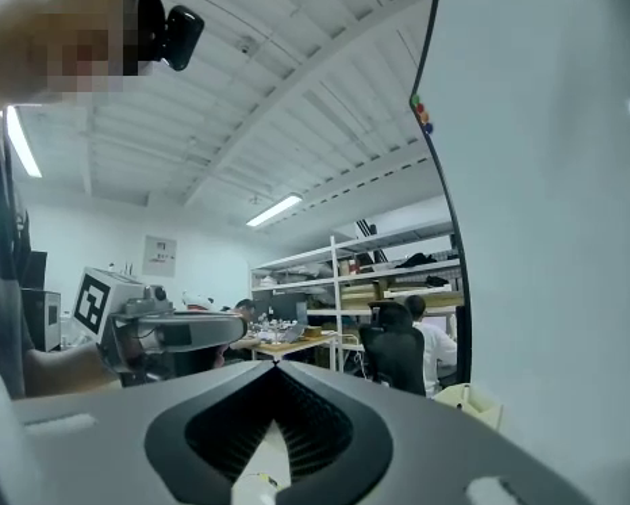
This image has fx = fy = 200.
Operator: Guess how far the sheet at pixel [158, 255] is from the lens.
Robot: ~2.27 m
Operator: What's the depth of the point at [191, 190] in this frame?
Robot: ~2.47 m
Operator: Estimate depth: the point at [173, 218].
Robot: ~2.54 m
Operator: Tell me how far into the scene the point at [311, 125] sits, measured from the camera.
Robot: ~1.84 m
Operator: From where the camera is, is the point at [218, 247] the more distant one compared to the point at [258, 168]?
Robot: yes
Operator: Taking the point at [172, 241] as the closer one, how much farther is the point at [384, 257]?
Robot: ~3.07 m
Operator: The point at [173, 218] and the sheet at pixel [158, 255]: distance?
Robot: ~0.61 m
